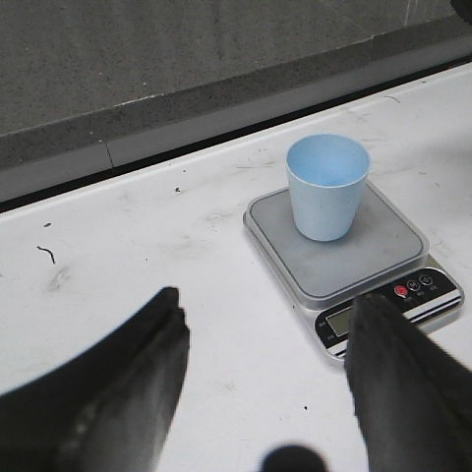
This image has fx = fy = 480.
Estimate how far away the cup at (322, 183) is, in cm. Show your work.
True size ~ 9.9 cm
Edges: (310, 238), (334, 134)
Size in pixels = sqrt((334 - 310)**2 + (238 - 134)**2) = 107 px
Distance from the camera = focal length * true size / size in pixels = 480 * 9.9 / 107 = 44.4 cm
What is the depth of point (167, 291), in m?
0.113
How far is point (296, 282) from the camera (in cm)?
43.1
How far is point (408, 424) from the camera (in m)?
0.086
